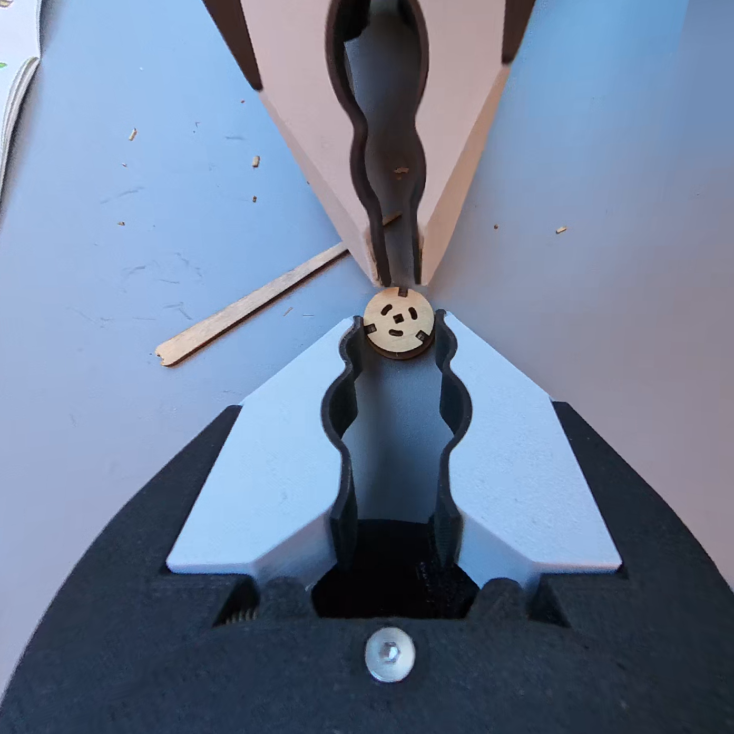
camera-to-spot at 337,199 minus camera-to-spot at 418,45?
about -0.049m
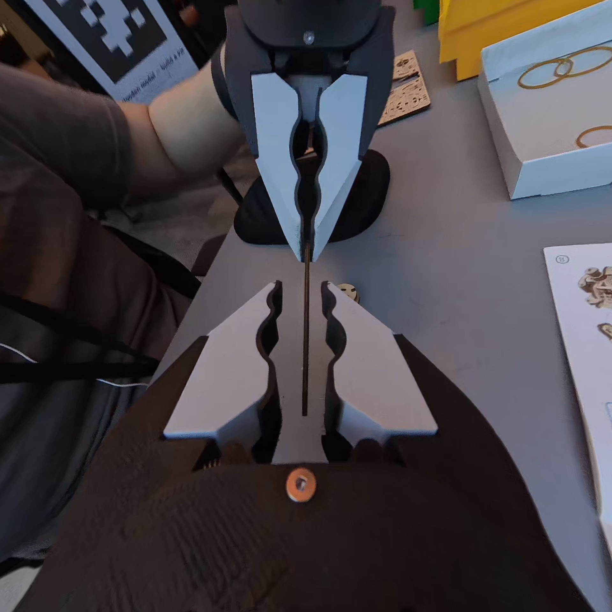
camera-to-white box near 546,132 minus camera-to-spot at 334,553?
about 0.181m
